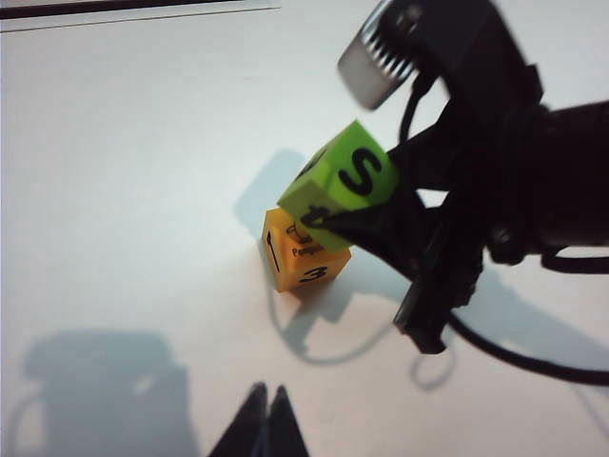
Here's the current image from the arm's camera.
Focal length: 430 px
The actual distance between the spot at pixel (78,178) and the spot at pixel (260,149) is close to 15.2 centimetres.
The distance from the camera to the spot at pixel (246,380) is 31.6 centimetres.
The z-distance from the camera to the spot at pixel (425,386) is 33.8 centimetres.
